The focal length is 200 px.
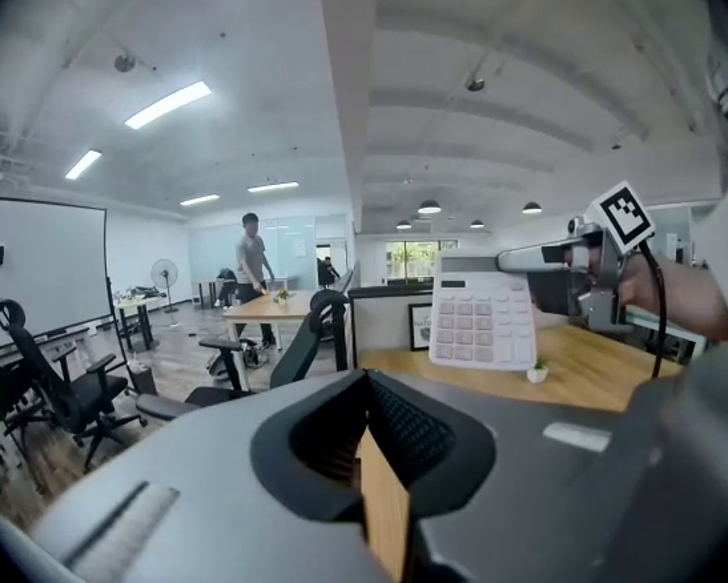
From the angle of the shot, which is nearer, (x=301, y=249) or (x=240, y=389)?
(x=240, y=389)

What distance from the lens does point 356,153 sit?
1719 mm

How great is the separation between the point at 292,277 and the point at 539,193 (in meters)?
8.731

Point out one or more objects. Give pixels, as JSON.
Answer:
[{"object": "calculator", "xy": [482, 321]}]

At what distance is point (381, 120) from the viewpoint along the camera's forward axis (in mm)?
3080

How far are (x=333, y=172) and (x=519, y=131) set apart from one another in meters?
4.847

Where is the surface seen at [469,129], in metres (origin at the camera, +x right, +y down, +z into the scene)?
(2.239, -3.431, 3.195)

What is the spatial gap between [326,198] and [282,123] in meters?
2.600

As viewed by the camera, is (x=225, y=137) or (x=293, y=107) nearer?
(x=293, y=107)

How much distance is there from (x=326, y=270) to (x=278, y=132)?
3782mm

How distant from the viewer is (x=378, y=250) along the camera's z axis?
6.415 m

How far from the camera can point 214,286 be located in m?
5.026

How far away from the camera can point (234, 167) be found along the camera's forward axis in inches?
161.90

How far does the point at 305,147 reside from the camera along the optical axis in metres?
3.848

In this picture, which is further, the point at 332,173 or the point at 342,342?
the point at 332,173

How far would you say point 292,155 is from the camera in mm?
4099

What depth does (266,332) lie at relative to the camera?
2.851m

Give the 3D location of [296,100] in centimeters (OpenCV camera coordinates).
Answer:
(-115.0, -310.4, 238.8)
